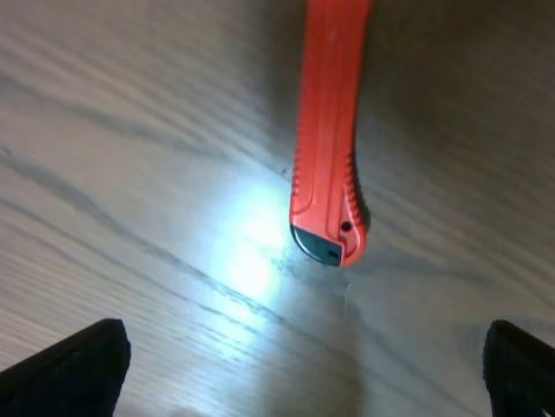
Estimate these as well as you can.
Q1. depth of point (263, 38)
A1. 16.9 cm

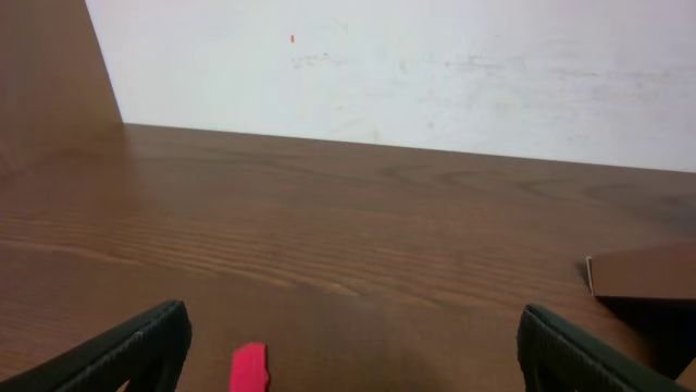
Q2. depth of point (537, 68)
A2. 51.2 cm

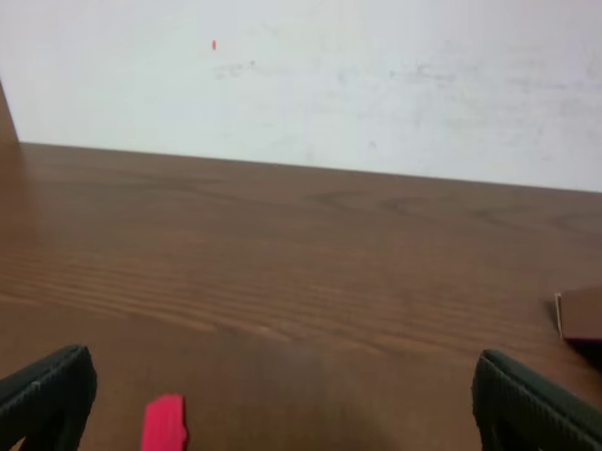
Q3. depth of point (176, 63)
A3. 56.9 cm

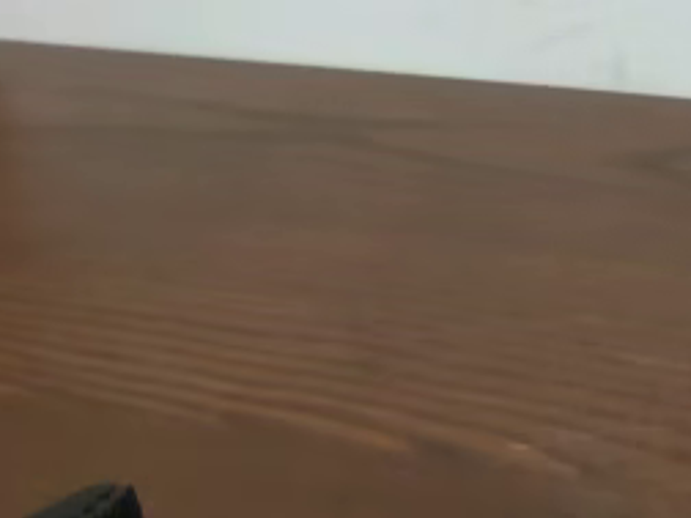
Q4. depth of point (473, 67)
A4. 61.9 cm

